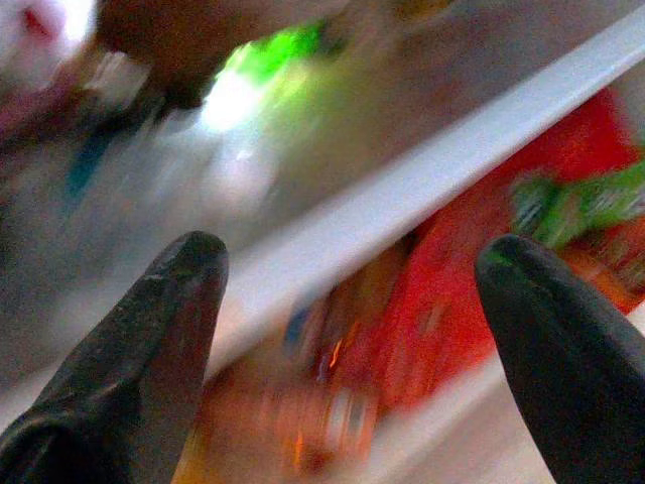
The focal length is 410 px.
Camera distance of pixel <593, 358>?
6.2 cm
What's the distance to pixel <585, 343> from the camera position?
6.3 cm
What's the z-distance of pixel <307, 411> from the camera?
28.3 cm
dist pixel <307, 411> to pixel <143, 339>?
24.5 cm
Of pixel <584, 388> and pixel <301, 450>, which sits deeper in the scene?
pixel <301, 450>
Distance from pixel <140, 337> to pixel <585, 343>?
6.8 cm
